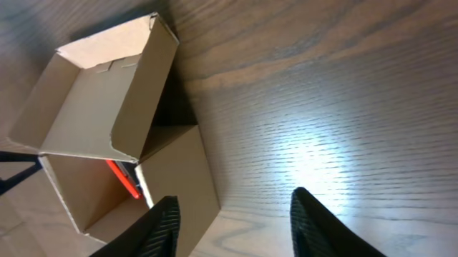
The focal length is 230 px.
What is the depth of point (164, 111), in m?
0.30
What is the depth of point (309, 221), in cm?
7.2
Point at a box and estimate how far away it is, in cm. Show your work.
Location: (83, 122)
Edge pixels: (43, 166), (198, 128)
Size in the image = sqrt((198 - 43)**2 + (166 - 128)**2) = 160 px
True size ~ 20.5 cm
Distance = focal length * true size / size in the image = 230 * 20.5 / 160 = 29.5 cm
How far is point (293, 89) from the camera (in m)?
0.22
